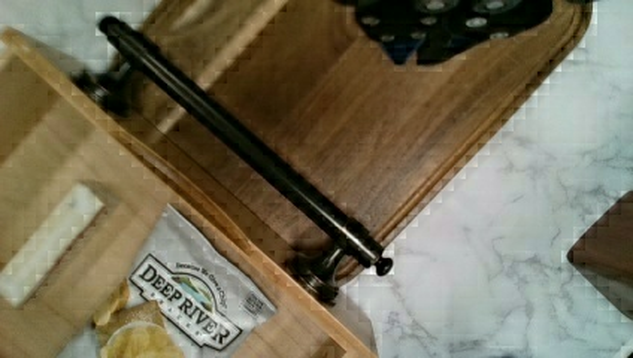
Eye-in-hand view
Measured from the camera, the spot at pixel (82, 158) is 42.4 cm away.
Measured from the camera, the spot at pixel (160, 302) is 38.2 cm away.
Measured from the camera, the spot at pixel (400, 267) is 43.1 cm away.
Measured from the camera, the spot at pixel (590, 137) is 42.3 cm away.
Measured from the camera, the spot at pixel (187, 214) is 40.8 cm away.
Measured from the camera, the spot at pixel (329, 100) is 42.4 cm away.
